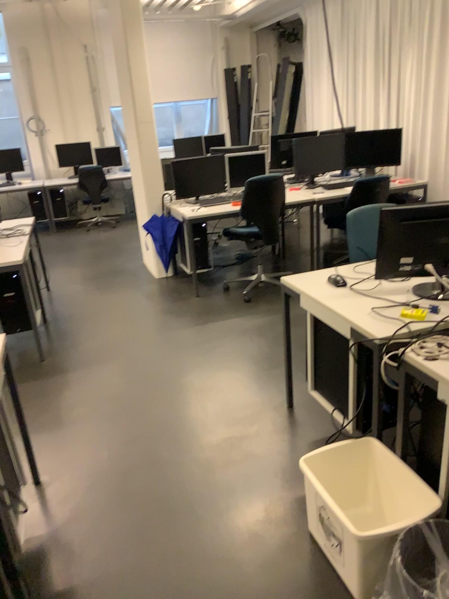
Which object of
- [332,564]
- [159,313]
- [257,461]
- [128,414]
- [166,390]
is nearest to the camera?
[332,564]

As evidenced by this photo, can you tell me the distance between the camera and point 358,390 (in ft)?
6.70

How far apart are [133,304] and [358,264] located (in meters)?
2.32

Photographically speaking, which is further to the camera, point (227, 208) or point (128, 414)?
point (227, 208)

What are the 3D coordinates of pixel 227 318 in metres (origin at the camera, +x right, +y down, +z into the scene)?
(0.03, 0.20, 3.86)

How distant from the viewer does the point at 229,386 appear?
291 cm

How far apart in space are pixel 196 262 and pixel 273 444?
243 centimetres

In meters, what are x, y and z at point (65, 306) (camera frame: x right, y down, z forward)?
(-1.39, 0.12, 4.36)

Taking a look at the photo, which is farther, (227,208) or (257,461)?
(227,208)

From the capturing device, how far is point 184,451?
2365 millimetres

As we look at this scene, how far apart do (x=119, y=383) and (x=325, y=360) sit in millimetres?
1371

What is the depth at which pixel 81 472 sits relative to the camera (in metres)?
2.28

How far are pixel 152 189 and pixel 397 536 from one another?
4.03 m

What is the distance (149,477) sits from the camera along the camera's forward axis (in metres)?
2.21

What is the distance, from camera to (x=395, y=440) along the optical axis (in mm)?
2047

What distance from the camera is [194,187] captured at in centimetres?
480

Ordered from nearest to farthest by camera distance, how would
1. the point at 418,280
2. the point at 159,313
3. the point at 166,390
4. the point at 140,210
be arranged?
the point at 418,280
the point at 166,390
the point at 159,313
the point at 140,210

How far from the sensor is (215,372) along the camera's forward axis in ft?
10.1

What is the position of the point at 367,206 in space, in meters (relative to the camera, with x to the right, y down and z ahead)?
(0.83, -0.50, 2.87)

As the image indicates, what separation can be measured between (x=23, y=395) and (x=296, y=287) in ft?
6.09

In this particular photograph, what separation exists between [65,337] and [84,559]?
7.07ft

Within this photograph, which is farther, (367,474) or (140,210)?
(140,210)

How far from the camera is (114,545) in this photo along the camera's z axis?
187 cm
